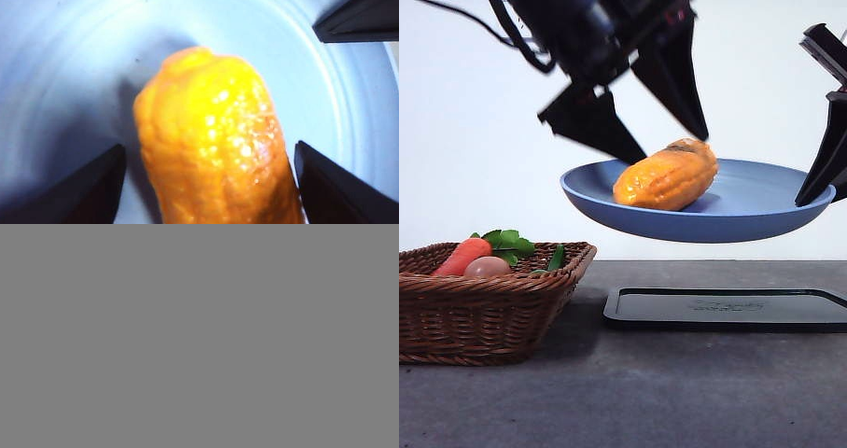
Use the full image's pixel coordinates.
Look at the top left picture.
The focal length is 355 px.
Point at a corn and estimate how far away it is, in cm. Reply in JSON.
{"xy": [217, 161], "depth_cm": 10.0}
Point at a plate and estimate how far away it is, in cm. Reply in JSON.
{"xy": [73, 12], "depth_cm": 13.4}
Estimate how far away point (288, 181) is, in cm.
11.0
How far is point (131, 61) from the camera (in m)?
0.15
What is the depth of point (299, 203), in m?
0.11
